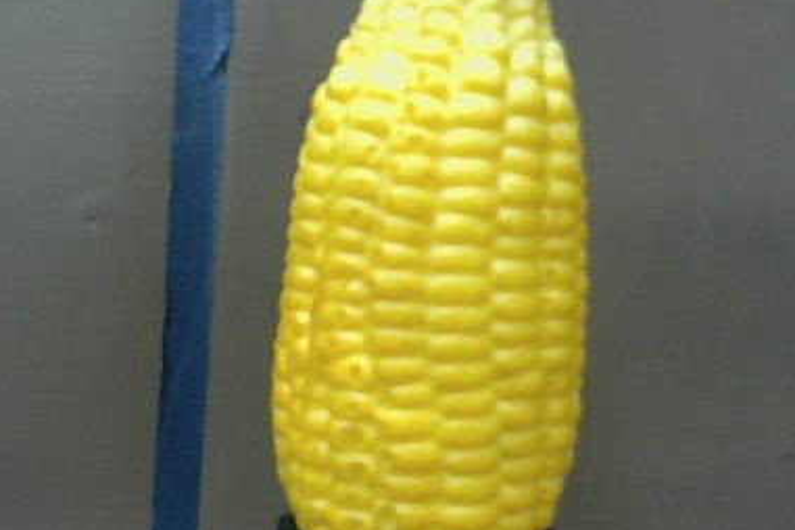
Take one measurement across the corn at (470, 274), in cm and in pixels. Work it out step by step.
Real size ≈ 4.4 cm
Edges: (286, 264), (588, 281)
Size in pixels = √((588 − 286)² + (281 − 264)²) = 302 px
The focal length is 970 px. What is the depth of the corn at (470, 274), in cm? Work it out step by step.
Depth = focal length × real size ÷ size in pixels = 970 × 4.4 ÷ 302 = 14.1 cm
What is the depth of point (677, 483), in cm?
19.1
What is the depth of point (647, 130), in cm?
18.0
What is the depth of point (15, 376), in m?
0.200
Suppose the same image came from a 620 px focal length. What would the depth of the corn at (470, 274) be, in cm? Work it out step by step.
Depth = focal length × real size ÷ size in pixels = 620 × 4.4 ÷ 302 = 9.0 cm
